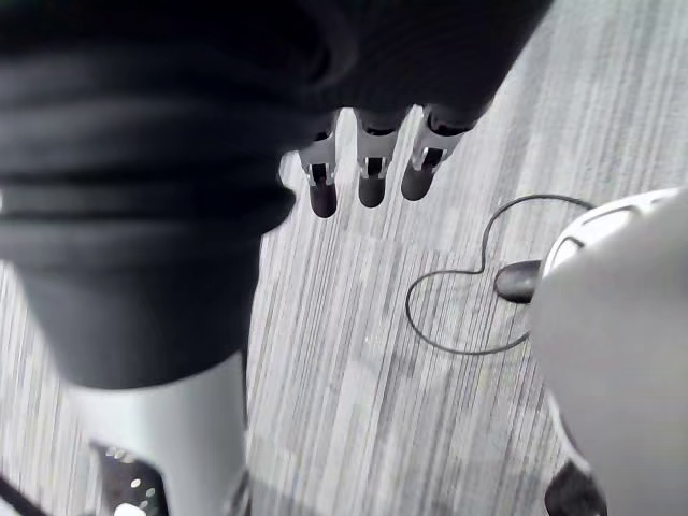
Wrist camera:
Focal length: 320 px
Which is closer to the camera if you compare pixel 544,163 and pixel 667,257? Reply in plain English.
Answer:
I'd say pixel 667,257.
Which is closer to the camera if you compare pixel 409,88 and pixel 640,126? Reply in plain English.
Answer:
I'd say pixel 409,88.
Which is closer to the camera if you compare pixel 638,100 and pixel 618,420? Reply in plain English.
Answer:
I'd say pixel 618,420.
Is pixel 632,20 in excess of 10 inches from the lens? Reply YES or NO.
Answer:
YES
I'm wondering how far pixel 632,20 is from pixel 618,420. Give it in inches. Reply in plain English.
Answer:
It comes to 25 inches.
